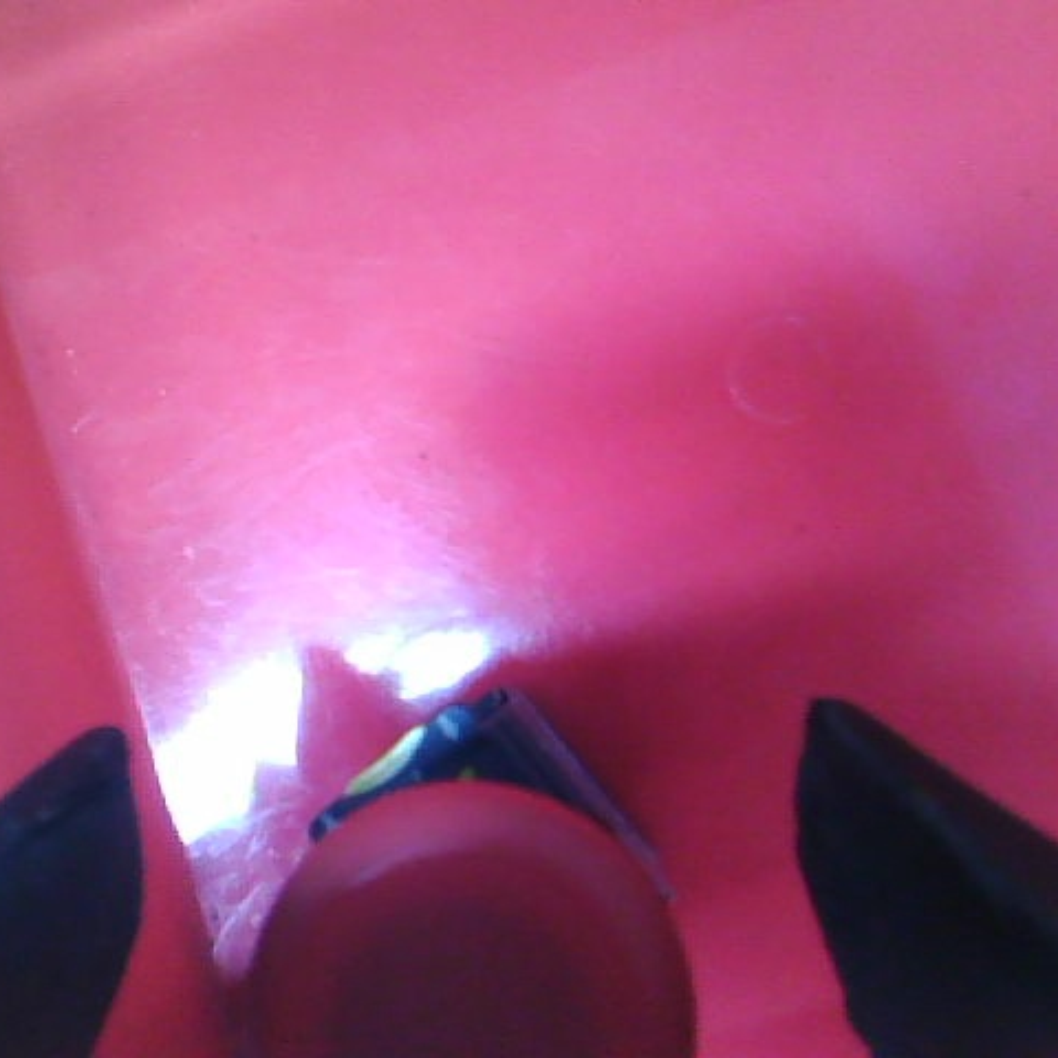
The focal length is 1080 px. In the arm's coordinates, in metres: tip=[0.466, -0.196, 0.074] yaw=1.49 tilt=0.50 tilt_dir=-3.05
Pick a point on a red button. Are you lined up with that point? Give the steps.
Red button: pixel (466, 937)
Where the gripper would land: (485, 801)
Gap right in the image ≈ 0.000 m
Gap up in the image ≈ -0.006 m
Image right, in the arm's axes = (cos(yaw), sin(yaw)) = (cos(1.49), sin(1.49)) = (0.081, 0.997)
Image up, in the arm's axes = (-sin(yaw), cos(yaw)) = (-0.997, 0.081)
Move = gap right × image right + gap up × image up = 0.000 × (0.081, 0.997) + (-0.006) × (-0.997, 0.081) = (0.006, 0.000) m
Target = tip + move = (0.466, -0.196) + (0.006, 0.000) = (0.472, -0.196) m
Distance to move = √(0.006² + 0.000²) = 0.006 m
Lined up (within 0.02 m)? 0.006 < 0.02, so yes
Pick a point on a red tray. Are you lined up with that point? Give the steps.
Red tray: pixel (532, 333)
Where the gripper would land: (485, 801)
Gap right in the image ≈ 0.005 m
Gap up in the image ≈ 0.065 m
Image right, in the arm's axes = (cos(yaw), sin(yaw)) = (cos(1.49), sin(1.49)) = (0.081, 0.997)
Image up, in the arm's axes = (-sin(yaw), cos(yaw)) = (-0.997, 0.081)
Move = gap right × image right + gap up × image up = 0.005 × (0.081, 0.997) + 0.065 × (-0.997, 0.081) = (-0.064, 0.010) m
Target = tip + move = (0.466, -0.196) + (-0.064, 0.010) = (0.402, -0.186) m
Distance to move = √((-0.064)² + 0.010²) = 0.065 m
Lined up (within 0.02 m)? 0.065 ≥ 0.02, so no
